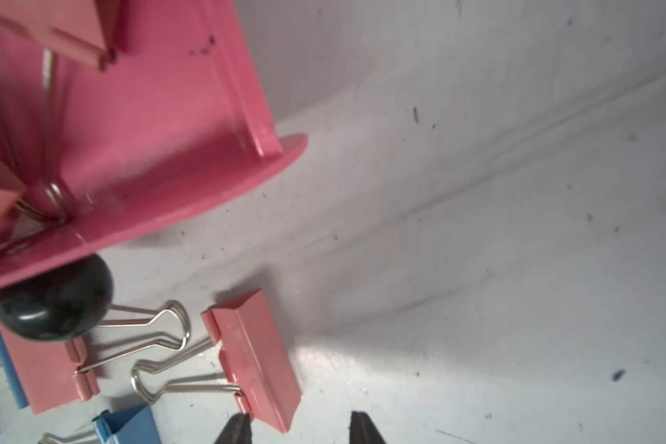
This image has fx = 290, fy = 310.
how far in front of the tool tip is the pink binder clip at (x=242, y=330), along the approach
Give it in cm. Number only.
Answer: 2.8
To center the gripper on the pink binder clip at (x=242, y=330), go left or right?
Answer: left
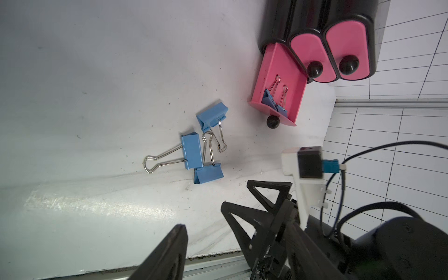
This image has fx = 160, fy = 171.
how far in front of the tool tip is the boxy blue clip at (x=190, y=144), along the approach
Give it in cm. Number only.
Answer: 14.7
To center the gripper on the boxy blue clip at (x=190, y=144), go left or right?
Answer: left
